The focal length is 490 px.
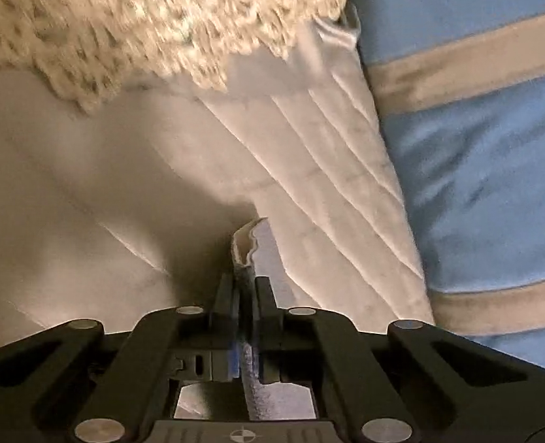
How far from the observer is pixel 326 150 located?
0.301 m

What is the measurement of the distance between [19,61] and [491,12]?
11.70 inches

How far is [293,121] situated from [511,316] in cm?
25.2

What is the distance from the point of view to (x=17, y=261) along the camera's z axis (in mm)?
123

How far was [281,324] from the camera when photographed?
10.3cm

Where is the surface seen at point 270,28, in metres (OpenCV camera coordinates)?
(0.000, -0.106, 0.255)

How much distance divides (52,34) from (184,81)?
0.070 metres

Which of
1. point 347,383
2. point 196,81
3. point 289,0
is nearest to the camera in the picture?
point 347,383

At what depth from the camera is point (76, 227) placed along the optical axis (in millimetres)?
144

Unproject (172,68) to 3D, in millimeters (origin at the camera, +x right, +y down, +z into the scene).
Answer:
(-40, -61, 187)

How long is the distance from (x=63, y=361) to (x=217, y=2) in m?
0.189

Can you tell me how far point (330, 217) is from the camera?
29.1 centimetres

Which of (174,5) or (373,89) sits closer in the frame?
(174,5)

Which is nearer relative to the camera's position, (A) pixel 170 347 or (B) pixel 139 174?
(A) pixel 170 347

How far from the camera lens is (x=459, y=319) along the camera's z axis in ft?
1.286

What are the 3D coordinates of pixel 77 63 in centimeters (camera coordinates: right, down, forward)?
(-6.3, -5.1, 14.4)

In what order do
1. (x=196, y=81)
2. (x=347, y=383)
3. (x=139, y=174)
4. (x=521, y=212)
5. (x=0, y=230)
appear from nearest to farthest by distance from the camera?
(x=347, y=383) < (x=0, y=230) < (x=139, y=174) < (x=196, y=81) < (x=521, y=212)

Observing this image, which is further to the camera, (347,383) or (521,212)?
(521,212)

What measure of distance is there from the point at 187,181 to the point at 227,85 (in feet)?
0.194

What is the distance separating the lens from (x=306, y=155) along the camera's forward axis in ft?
0.920

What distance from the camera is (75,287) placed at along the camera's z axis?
140mm

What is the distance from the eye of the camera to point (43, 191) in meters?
0.134

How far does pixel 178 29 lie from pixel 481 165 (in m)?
0.247
